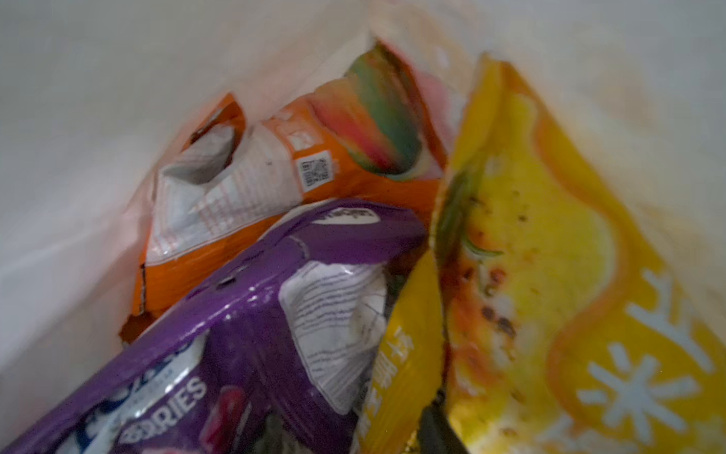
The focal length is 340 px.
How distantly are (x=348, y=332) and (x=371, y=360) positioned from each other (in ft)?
0.036

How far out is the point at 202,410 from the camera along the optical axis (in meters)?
0.094

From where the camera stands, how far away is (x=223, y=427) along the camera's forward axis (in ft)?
0.323

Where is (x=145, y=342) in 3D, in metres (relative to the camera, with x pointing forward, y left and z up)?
(0.090, 0.058, -0.029)

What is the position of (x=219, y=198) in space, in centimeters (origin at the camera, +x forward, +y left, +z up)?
(11.4, 4.9, 0.9)

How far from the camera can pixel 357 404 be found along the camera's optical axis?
110 mm

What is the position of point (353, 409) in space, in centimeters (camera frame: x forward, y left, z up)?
(11.0, 0.3, -5.4)

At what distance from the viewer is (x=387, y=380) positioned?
0.339 ft

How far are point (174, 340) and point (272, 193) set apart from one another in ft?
0.172

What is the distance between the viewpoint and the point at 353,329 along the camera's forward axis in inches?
4.28

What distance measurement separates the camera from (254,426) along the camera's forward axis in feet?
0.341

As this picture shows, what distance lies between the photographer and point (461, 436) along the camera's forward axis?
109 mm

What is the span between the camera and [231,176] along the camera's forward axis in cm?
11.6

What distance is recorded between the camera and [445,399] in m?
0.106
